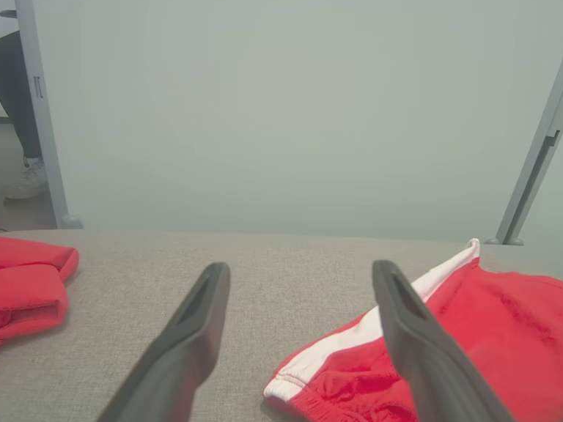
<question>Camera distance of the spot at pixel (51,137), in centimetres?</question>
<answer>Roughly 69.0 cm</answer>
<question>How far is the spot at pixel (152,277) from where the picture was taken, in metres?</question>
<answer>Roughly 0.344 m</answer>
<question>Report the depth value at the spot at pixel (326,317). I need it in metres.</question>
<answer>Roughly 0.300 m</answer>
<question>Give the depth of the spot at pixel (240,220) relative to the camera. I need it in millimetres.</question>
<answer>Roughly 773 mm</answer>
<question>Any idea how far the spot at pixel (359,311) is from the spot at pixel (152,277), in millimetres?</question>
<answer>Roughly 196 mm</answer>
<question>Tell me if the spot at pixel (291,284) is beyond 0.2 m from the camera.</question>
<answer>Yes</answer>
